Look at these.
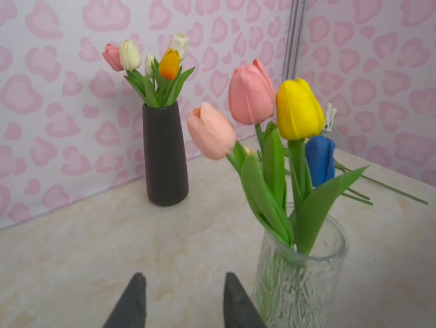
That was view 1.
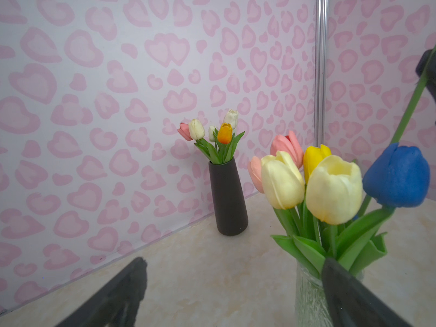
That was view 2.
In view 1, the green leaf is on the right.
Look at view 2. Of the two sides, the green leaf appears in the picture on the right.
